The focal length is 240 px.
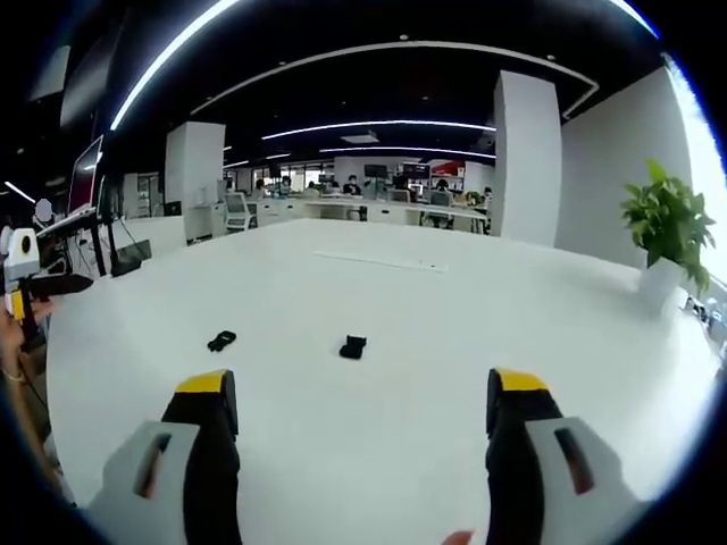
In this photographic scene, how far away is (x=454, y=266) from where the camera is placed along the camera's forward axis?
0.49 metres

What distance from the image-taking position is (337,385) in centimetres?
17.8

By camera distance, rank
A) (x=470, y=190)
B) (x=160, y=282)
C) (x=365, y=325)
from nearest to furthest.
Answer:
(x=365, y=325) < (x=160, y=282) < (x=470, y=190)

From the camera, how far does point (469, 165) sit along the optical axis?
474.4cm

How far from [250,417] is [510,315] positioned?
1.081 feet

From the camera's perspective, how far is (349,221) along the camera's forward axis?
110.7 cm

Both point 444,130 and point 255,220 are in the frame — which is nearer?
point 255,220

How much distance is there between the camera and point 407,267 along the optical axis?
0.47 m

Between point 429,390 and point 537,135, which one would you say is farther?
point 537,135

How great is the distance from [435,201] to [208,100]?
14.418 feet

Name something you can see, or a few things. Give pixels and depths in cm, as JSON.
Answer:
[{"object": "white pillar", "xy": [528, 159], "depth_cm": 192.2}, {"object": "table", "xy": [453, 294], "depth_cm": 35.0}, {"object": "thin strip", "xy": [374, 261], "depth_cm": 50.2}]

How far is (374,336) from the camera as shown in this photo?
0.24m

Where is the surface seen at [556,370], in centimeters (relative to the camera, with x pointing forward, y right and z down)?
(16.9, 19.9, 10.3)

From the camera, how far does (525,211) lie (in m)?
2.07

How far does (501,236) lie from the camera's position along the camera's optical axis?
222.9 cm

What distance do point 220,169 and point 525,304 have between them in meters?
5.33

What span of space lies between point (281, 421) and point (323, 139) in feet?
18.79

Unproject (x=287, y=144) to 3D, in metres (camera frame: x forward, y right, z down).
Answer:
(4.901, -1.782, -3.014)
